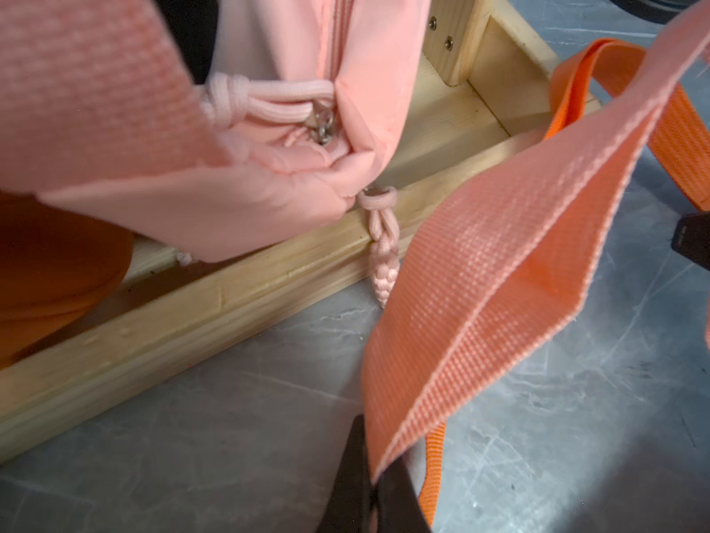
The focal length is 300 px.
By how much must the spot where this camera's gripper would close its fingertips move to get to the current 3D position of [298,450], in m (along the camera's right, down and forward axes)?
(-0.034, 0.035, 0.054)

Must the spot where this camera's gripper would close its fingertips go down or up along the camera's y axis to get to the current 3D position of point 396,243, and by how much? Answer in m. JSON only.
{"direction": "up", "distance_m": 0.059}

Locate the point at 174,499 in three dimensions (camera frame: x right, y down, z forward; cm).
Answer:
(-8.2, 10.0, 14.4)

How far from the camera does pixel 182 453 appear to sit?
0.150m

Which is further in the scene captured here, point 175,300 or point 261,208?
point 175,300

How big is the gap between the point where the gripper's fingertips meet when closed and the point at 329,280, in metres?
0.072

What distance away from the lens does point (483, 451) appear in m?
0.149

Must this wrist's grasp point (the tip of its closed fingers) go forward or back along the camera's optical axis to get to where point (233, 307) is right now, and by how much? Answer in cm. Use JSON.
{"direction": "forward", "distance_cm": 2.9}

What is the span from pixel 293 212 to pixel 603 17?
0.368 metres

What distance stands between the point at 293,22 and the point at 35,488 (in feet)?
0.703

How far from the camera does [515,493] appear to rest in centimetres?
14.3

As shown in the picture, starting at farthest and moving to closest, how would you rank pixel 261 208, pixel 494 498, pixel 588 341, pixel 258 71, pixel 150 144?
pixel 588 341 → pixel 494 498 → pixel 258 71 → pixel 261 208 → pixel 150 144

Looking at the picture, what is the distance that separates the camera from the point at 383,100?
0.331 feet

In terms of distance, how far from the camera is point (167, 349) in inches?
5.05

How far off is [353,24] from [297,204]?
61mm

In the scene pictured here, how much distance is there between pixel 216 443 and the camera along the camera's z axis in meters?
0.151

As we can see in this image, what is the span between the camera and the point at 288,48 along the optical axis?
9.6 centimetres

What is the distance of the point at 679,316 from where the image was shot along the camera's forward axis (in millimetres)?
170

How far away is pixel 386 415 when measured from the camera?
73mm

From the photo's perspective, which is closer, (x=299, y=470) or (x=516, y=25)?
(x=299, y=470)

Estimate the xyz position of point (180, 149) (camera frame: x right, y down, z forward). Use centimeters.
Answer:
(-2.7, -1.7, 4.9)

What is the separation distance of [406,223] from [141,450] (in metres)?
0.161

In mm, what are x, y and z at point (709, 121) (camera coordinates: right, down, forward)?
(287, -110, 220)

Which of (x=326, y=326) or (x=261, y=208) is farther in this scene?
(x=326, y=326)

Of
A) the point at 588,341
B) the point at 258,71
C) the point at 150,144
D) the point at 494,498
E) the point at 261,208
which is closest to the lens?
the point at 150,144

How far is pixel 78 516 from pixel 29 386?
2.84 inches

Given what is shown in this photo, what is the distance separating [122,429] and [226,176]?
160 mm
